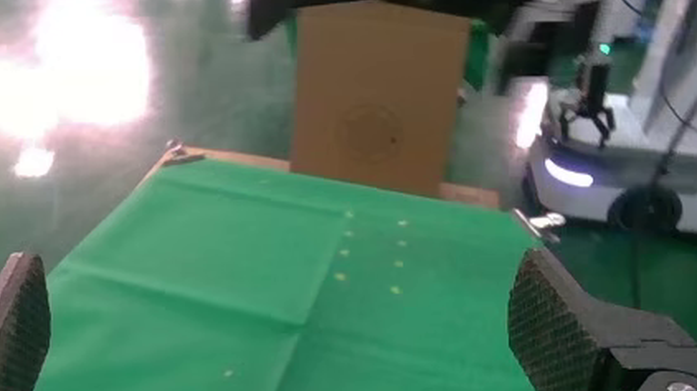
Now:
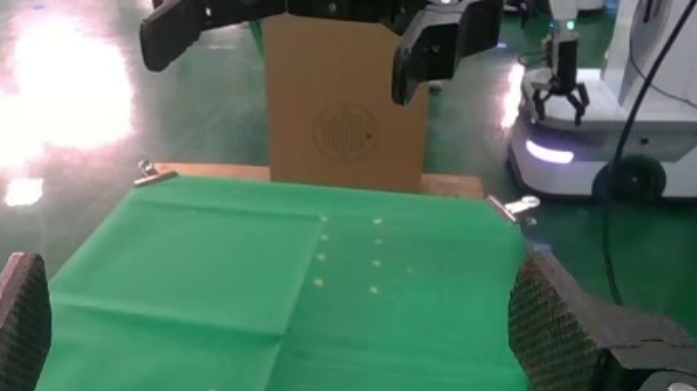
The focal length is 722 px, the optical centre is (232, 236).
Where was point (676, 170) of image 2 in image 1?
[693, 204]
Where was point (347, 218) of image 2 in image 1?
[372, 216]
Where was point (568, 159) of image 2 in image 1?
[587, 182]
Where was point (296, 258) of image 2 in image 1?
[319, 250]
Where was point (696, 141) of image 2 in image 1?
out of view
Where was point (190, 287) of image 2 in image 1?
[212, 269]
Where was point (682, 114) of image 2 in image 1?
out of view
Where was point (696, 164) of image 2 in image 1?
out of view
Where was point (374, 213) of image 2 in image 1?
[399, 214]
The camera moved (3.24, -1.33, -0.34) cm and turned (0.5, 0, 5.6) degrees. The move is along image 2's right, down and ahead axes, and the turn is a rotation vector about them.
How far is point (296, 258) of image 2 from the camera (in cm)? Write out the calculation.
Match in image 1: (319, 250)
Lens distortion: small
Corrected for the turn = (319, 250) rotated by (-0.5, 0, -5.6) degrees = (320, 248)
Parallax in x = 320 − 296 = 24 px
Pixels from centre = 320 − 232 = 88 px
Depth = (focal length × move right − pixels from centre × move ahead) ÷ parallax = (722 × 3.24 − 88 × (-0.34)) ÷ 24 = (2339.28 − (-29.92)) ÷ 24 = 2369.2 ÷ 24 = 98.7 cm
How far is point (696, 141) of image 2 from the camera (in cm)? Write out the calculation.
Match in image 1: out of view, so can't triangulate
Estimated depth ≈ 225.9 cm
